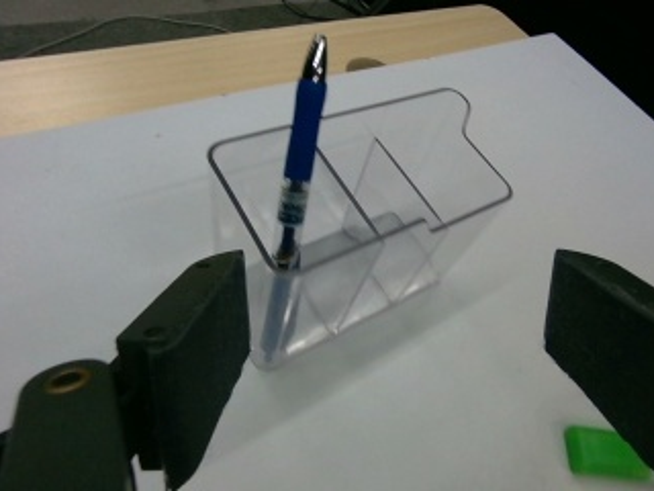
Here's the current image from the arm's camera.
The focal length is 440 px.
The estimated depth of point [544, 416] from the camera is 0.24 metres.
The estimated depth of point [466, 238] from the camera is 0.22 metres.
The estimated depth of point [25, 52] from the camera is 1.27 metres.
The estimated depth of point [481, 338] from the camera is 0.26 metres.
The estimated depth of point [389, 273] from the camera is 0.19 metres.
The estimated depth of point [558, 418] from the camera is 0.24 metres.
